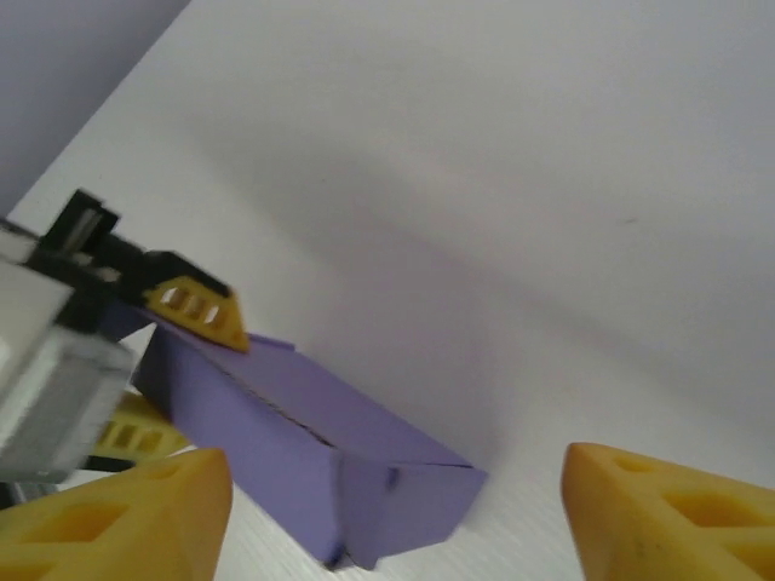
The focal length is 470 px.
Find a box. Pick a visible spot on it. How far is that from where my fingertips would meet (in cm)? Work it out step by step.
Where the fingertips would meet: pixel (395, 469), depth ≈ 9.4 cm
Box: pixel (304, 442), depth ≈ 16.0 cm
Ahead = object depth - fingertip depth = 16.0 - 9.4 = 6.6 cm
Right of the fingertips ≈ -3.0 cm
Down from the fingertips ≈ 1.6 cm
Total distance = √(ahead² + right² + down²) = √(6.6² + (-3.0)² + 1.6²) = 7.4 cm
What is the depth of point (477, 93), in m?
0.359
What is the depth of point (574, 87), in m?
0.327
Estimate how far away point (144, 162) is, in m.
0.494
